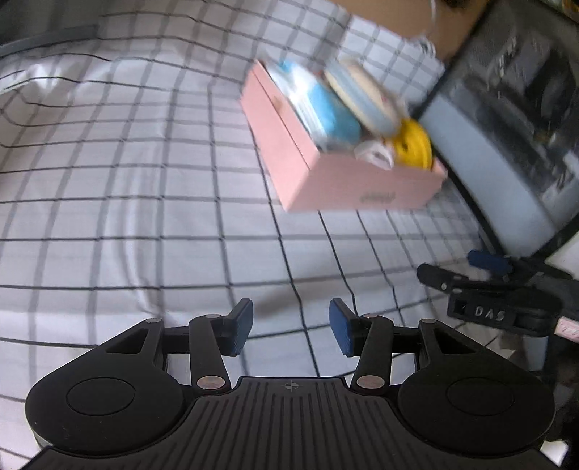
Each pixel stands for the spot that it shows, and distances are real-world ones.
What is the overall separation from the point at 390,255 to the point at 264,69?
23.9 cm

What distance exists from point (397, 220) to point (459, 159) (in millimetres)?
217

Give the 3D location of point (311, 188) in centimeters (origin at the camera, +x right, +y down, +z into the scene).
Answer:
(1.6, -4.2, 21.1)

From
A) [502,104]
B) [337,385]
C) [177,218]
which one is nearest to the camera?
[337,385]

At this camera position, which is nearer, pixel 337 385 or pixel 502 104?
pixel 337 385

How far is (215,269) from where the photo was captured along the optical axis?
16.8cm

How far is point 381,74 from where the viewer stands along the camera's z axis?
387 millimetres

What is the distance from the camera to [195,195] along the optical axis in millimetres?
196

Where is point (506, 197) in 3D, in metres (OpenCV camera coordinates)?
(0.318, -0.066, 0.303)

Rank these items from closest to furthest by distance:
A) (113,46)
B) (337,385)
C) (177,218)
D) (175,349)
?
(337,385)
(175,349)
(177,218)
(113,46)

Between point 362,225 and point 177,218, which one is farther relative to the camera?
point 362,225

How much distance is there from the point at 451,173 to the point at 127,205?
1.497ft

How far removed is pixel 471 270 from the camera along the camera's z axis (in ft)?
1.006

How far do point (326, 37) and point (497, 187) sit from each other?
0.350 meters

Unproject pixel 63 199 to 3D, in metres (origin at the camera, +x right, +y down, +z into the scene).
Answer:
(-0.166, -0.031, 0.144)

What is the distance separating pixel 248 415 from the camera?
0.161 ft

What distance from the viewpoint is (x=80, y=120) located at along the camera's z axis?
18.9 centimetres

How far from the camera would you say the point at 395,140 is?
0.251 metres

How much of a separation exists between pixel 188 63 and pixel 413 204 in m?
0.336

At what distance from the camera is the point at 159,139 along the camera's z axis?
216 mm

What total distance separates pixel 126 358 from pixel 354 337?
0.273ft

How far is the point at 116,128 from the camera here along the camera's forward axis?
0.661 feet
